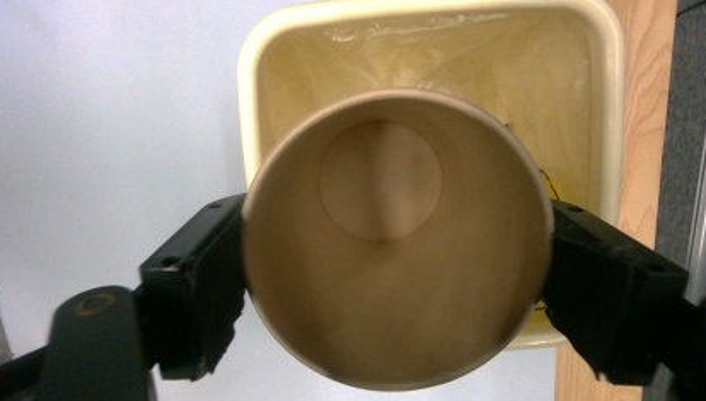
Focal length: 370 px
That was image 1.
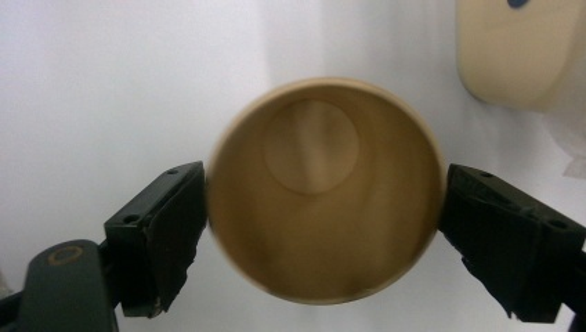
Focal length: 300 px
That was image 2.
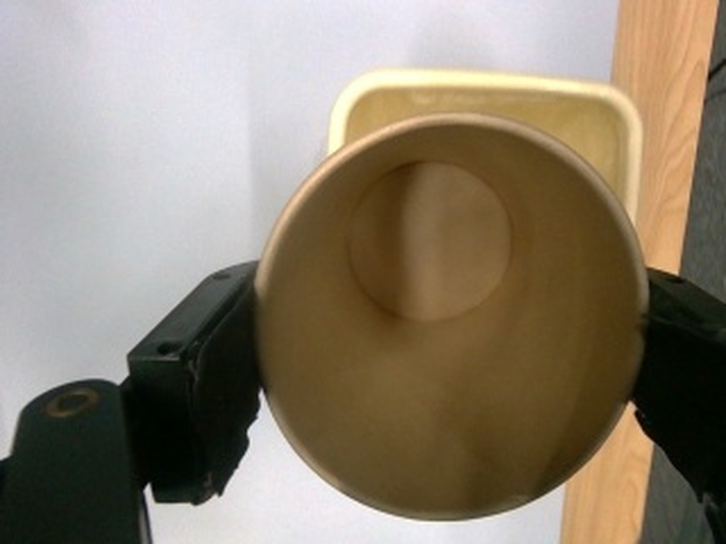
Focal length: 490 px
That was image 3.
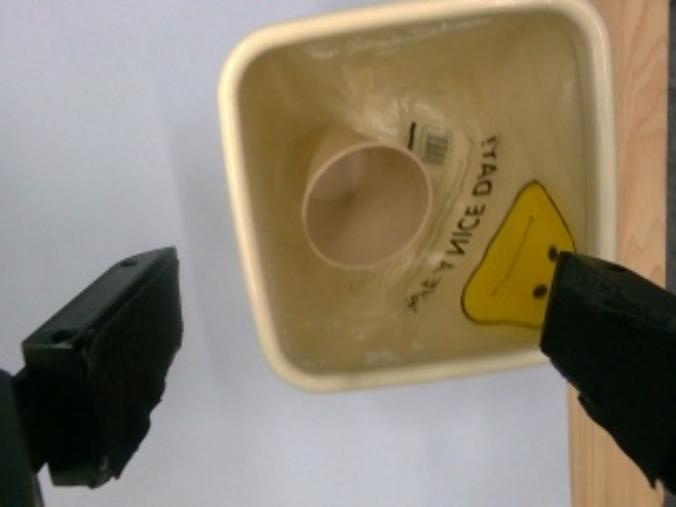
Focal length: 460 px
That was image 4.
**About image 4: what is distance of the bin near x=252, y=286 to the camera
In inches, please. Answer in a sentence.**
The depth of the bin near x=252, y=286 is 7.6 inches.

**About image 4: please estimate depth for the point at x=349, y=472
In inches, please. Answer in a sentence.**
Judging by eye, the point at x=349, y=472 is 15.0 inches from the camera.

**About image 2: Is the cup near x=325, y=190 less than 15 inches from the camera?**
yes

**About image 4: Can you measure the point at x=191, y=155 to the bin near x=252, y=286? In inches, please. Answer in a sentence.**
The Euclidean distance from the point at x=191, y=155 to the bin near x=252, y=286 measures 6.5 inches.

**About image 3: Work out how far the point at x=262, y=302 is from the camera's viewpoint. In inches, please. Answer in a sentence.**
The range from the camera to the point at x=262, y=302 is 3.4 inches.

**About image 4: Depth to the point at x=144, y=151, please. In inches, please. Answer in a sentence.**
From where the picture was taken, the point at x=144, y=151 is about 12.5 inches away.

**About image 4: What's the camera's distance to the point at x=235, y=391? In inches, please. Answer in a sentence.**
Judging by eye, the point at x=235, y=391 is 14.1 inches from the camera.

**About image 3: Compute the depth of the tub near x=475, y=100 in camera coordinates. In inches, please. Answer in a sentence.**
Along the camera's viewing axis, the tub near x=475, y=100 is 9.8 inches out.

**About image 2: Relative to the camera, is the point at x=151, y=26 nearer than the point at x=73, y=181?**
yes

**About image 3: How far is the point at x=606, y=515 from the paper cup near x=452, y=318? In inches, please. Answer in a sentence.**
The vector from the point at x=606, y=515 to the paper cup near x=452, y=318 has a length of 16.8 inches.

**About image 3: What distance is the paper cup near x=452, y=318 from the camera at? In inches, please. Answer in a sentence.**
From where the picture was taken, the paper cup near x=452, y=318 is about 6.6 inches away.

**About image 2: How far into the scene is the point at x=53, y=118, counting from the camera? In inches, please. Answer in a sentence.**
The range from the camera to the point at x=53, y=118 is 6.5 inches.

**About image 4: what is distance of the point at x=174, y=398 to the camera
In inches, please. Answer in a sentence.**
The depth at the point at x=174, y=398 is 14.0 inches.

